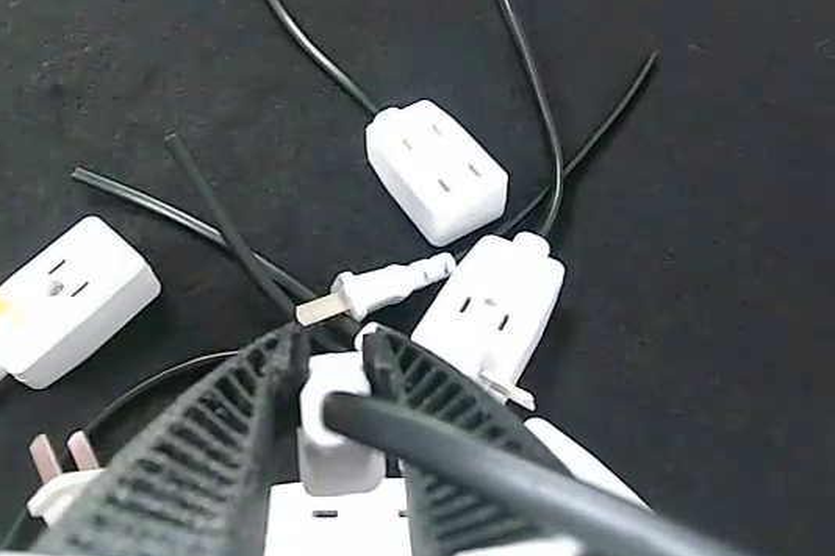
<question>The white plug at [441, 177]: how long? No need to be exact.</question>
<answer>Approximately 54 millimetres</answer>
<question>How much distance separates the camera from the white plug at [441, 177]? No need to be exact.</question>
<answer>Approximately 228 millimetres</answer>
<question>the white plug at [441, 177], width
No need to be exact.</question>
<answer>Approximately 33 millimetres</answer>
